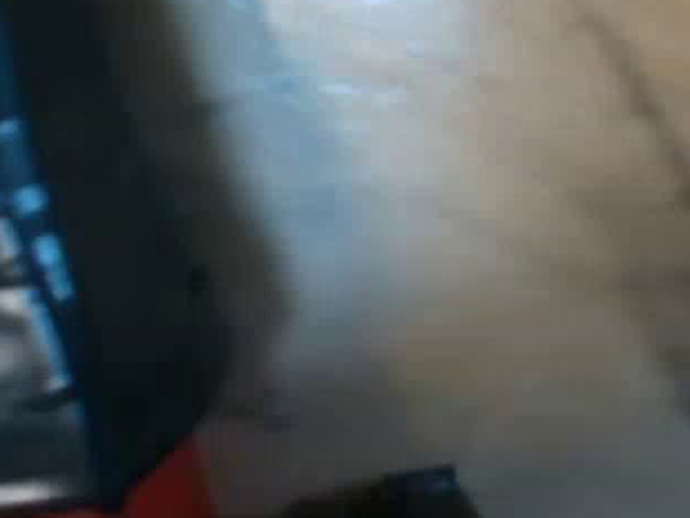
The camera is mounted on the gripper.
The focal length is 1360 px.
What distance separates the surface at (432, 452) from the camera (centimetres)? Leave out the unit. 11.4
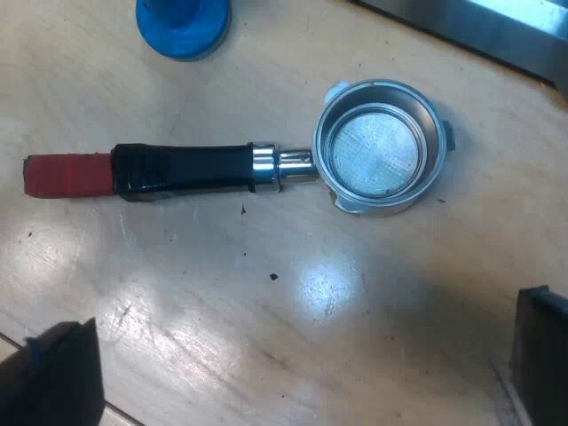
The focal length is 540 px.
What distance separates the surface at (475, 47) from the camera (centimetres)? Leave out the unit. 25.3
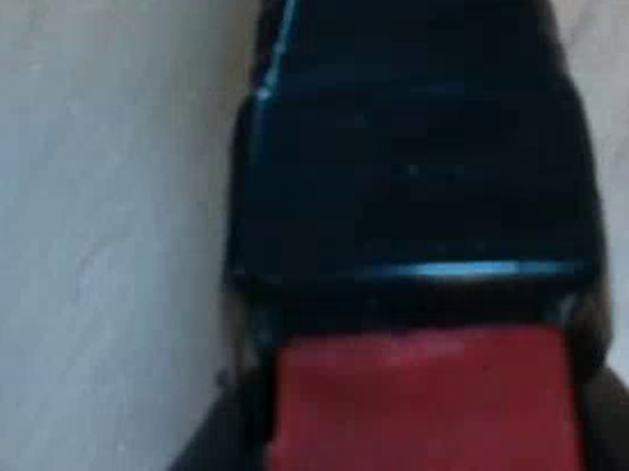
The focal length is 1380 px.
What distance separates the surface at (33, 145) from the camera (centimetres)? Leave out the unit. 23.7
